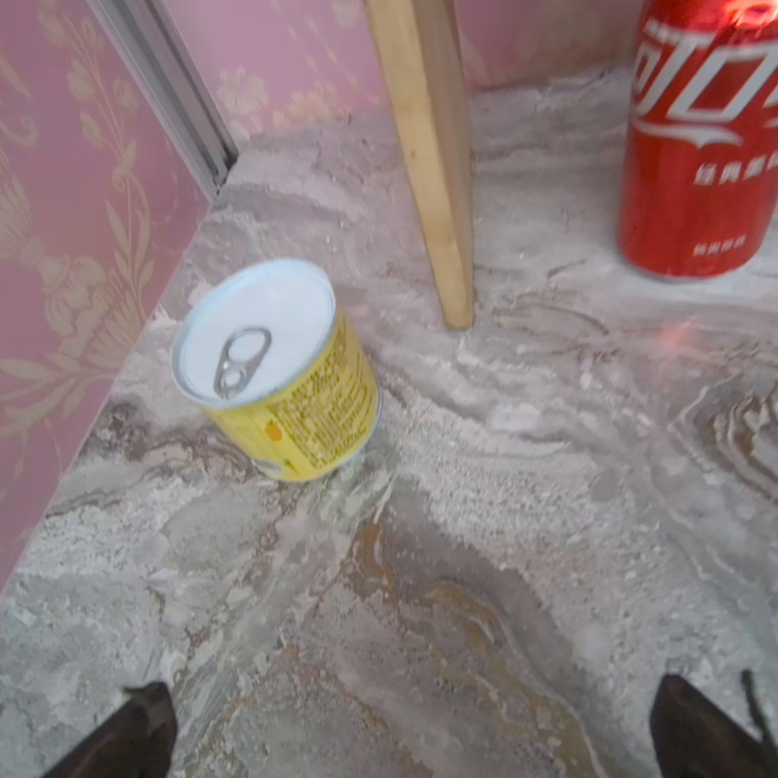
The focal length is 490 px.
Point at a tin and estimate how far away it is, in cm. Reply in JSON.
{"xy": [268, 358], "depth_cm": 19.5}
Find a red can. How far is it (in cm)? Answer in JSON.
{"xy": [732, 56], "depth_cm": 16.0}
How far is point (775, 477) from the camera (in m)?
0.18
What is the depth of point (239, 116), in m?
0.47
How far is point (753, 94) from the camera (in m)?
0.17
